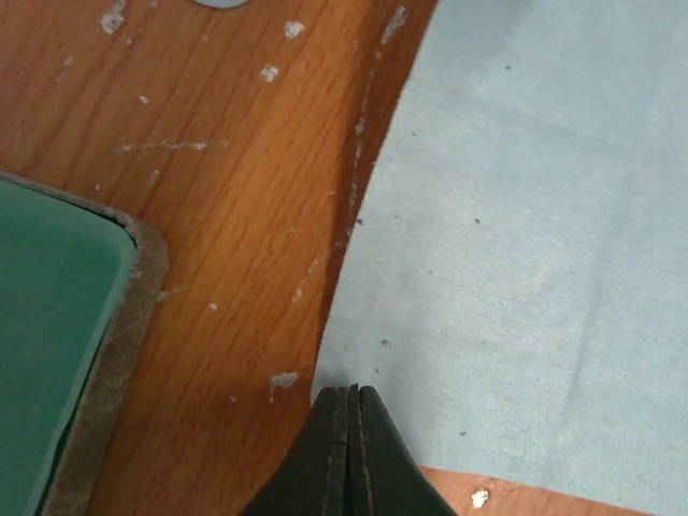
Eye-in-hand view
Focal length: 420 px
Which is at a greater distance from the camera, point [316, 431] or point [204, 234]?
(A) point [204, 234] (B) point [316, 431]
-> A
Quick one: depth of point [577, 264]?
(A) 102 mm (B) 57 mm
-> A
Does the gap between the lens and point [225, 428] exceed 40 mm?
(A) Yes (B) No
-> A
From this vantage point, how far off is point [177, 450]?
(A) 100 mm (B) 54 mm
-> A
